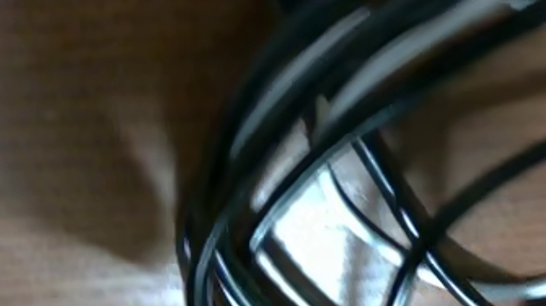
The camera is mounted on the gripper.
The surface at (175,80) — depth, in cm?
9.5 cm or so.
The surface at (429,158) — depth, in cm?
10.5 cm or so.
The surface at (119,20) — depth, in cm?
9.1 cm or so.
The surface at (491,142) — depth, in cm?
10.4 cm or so.
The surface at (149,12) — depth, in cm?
9.0 cm or so.
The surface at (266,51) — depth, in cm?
9.1 cm or so.
